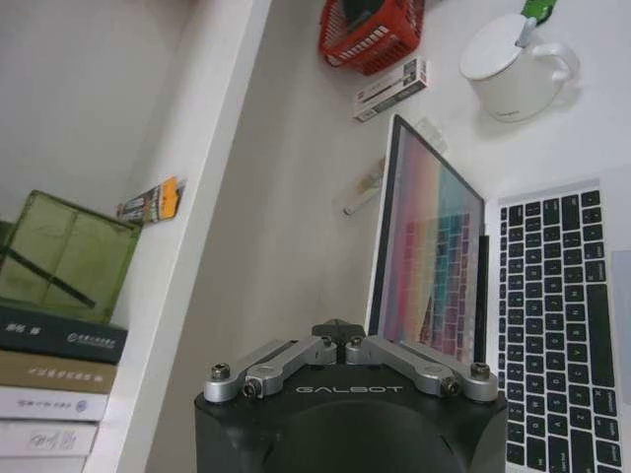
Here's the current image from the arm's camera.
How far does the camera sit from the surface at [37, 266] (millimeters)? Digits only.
311
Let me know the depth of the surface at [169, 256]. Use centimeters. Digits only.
28.3
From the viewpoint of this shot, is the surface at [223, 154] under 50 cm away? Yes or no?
yes
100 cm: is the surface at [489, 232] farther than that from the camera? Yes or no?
no
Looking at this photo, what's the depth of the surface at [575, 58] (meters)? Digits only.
0.416
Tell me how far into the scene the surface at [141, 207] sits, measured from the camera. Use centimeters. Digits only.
35.4
